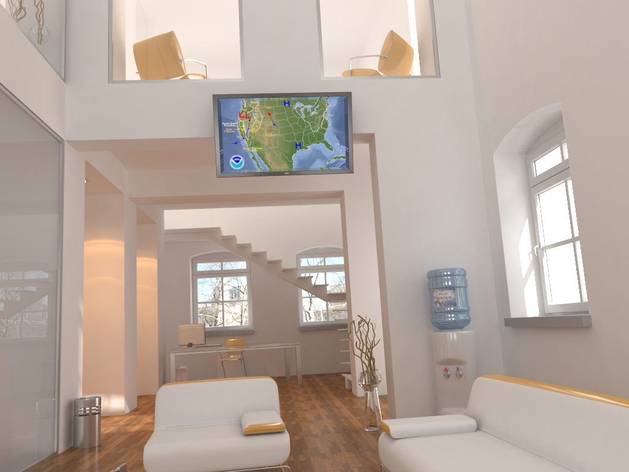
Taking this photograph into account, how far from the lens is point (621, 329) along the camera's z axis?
3.58 meters

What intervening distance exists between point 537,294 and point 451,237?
0.98 meters

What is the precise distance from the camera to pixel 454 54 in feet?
19.5

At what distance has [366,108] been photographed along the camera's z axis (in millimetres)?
5772

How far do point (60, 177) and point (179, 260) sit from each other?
6.45 metres

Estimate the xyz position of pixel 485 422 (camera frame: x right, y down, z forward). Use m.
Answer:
(1.01, 1.10, 3.22)

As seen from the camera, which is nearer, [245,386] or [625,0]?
[625,0]

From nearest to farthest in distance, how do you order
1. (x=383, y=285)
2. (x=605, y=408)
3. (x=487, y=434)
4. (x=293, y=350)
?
(x=605, y=408) < (x=487, y=434) < (x=383, y=285) < (x=293, y=350)

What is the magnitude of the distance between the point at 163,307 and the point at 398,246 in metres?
5.98

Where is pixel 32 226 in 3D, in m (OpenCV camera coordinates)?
(-2.42, -0.08, 4.67)

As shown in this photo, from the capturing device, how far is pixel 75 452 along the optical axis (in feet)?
16.4

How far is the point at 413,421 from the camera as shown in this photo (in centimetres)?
330

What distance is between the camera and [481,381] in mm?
3438

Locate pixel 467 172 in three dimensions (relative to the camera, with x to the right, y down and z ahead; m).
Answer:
(1.62, -0.67, 5.74)

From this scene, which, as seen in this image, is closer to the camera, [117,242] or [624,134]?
[624,134]

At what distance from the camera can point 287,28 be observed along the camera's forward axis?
19.2 feet

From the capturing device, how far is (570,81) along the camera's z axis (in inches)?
160

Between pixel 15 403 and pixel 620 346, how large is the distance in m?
4.42

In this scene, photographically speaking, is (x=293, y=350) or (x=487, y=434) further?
(x=293, y=350)

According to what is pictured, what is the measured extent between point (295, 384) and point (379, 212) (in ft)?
16.8

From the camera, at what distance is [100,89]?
558 cm

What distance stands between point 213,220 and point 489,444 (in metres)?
9.66

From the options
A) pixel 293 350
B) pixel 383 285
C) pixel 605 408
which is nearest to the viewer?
pixel 605 408
